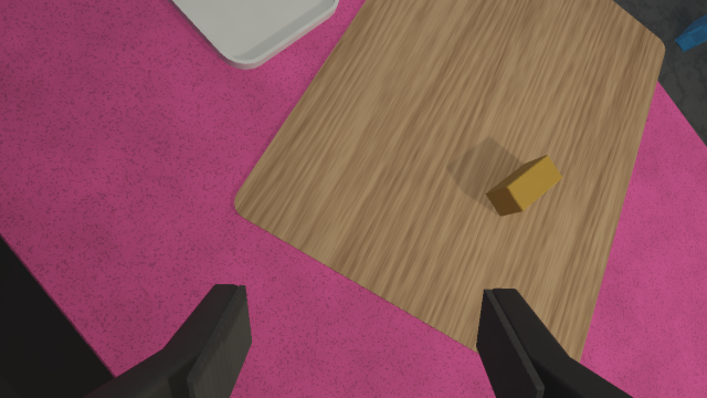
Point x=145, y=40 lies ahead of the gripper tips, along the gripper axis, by 283mm.
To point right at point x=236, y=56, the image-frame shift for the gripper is up.
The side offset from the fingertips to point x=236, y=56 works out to 127mm to the left.
